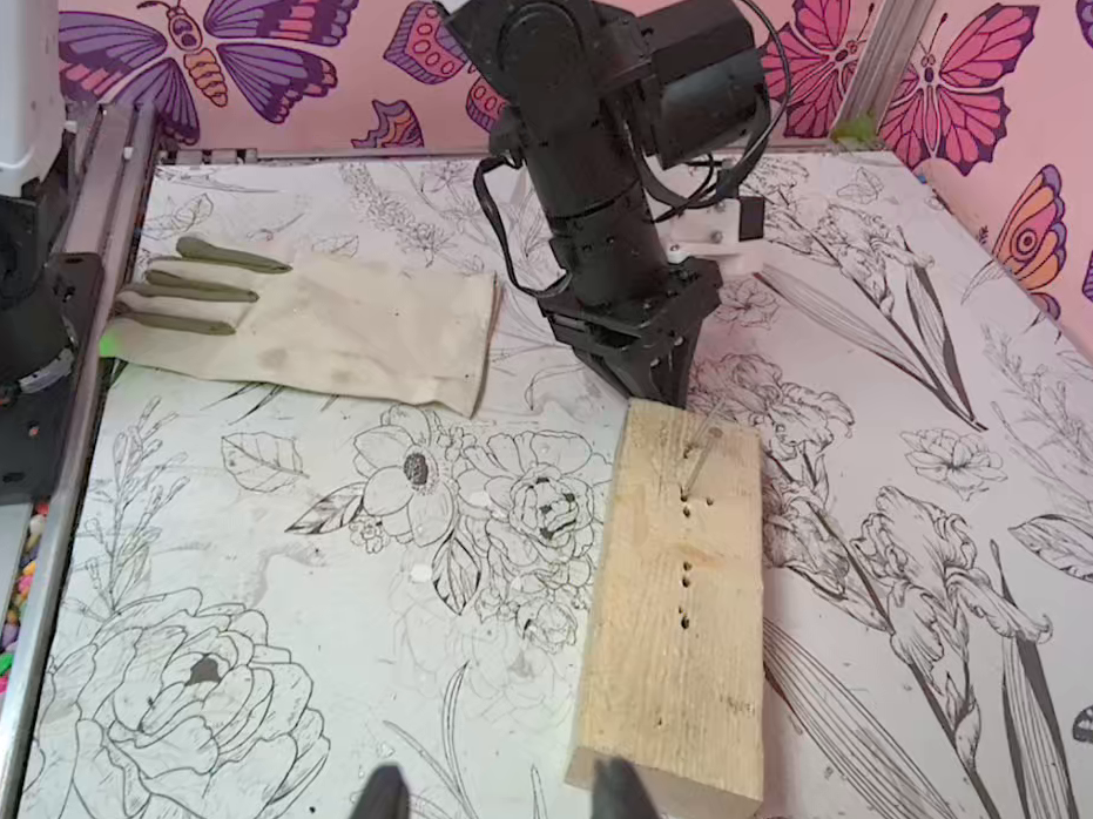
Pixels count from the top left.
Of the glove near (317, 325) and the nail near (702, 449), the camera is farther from the glove.
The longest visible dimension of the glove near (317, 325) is 25.7 cm.
